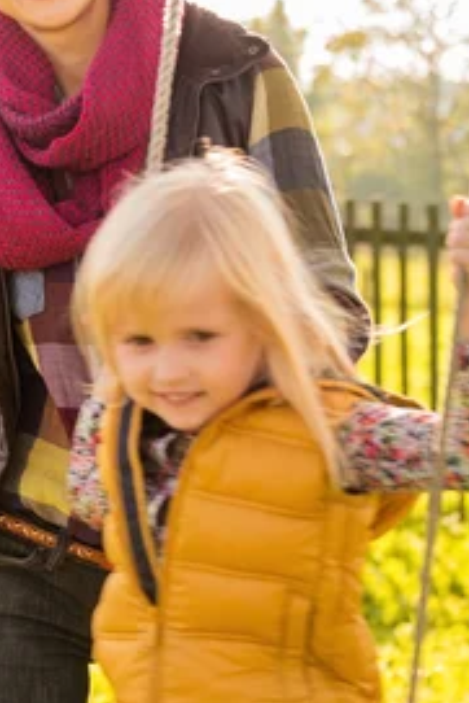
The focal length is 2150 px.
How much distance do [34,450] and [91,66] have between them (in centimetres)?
48

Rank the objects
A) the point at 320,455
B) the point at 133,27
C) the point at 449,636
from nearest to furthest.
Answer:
the point at 320,455, the point at 133,27, the point at 449,636

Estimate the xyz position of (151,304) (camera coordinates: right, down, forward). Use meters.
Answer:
(-0.09, -0.05, 2.23)

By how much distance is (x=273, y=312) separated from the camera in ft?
7.33

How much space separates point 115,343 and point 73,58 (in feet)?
1.82

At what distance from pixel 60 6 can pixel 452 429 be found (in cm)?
76

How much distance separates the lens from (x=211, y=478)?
2238 millimetres

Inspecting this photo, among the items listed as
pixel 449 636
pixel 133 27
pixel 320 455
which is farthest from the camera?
pixel 449 636

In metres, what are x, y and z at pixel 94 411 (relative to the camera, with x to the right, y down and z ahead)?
(-0.16, 0.07, 2.45)

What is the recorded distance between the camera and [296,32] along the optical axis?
146 ft

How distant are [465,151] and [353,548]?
4024 cm

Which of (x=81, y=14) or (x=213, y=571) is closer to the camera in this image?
(x=213, y=571)

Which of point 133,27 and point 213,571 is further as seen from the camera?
point 133,27

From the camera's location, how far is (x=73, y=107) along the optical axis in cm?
263

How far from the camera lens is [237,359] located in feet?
7.41

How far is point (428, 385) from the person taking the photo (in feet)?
37.2

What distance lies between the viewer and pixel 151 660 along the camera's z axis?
2.25 meters

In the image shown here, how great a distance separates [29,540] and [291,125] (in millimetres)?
594

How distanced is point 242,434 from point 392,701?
5204 millimetres

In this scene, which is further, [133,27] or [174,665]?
[133,27]

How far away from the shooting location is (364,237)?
34.9 ft

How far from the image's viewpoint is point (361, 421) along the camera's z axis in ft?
7.41

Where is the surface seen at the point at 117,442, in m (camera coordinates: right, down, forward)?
(-0.13, 0.10, 2.35)
